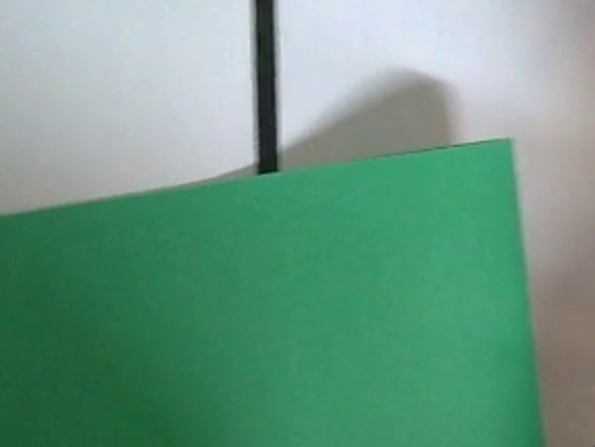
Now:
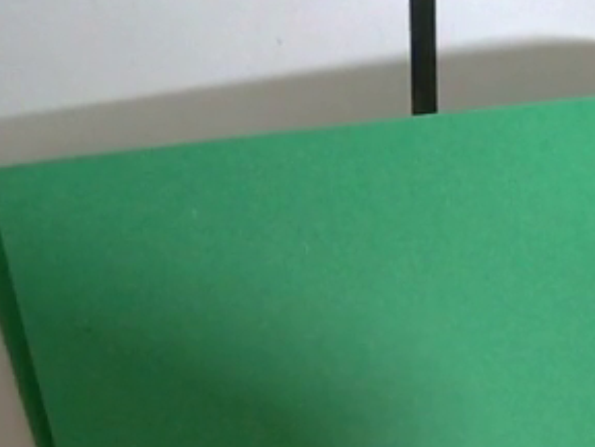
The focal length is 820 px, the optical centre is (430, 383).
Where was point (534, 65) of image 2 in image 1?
[369, 127]
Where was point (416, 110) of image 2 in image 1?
[261, 170]
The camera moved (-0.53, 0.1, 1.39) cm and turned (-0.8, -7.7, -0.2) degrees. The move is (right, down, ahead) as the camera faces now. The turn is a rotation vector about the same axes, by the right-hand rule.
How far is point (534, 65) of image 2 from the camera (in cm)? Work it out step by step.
In image 1: (369, 127)
Lens distortion: small
With the camera's turn undone = (369, 127) rotated by (0.8, 7.7, 0.2) degrees = (480, 115)
Disparity in x = 480 - 534 = -54 px
Pixels from centre = 480 - 430 = 50 px
Depth = (focal length · move right - pixels from centre · move ahead) / disparity = (820 · (-0.53) - 50 · 1.39) / (-54) = (-434.6 - 69.5) / (-54) = -504.1 / (-54) = 9.3 cm
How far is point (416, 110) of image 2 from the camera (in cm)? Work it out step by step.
In image 1: (261, 170)
Lens distortion: small
With the camera's turn undone = (261, 170) rotated by (0.8, 7.7, 0.2) degrees = (374, 161)
Disparity in y = 161 - 110 = 51 px
Pixels from centre = 161 - 383 = -222 px
Depth = (focal length · move down - pixels from centre · move ahead) / disparity = (820 · 0.1 - (-222) · 1.39) / 51 = (82 - (-308.58)) / 51 = 390.58 / 51 = 7.7 cm
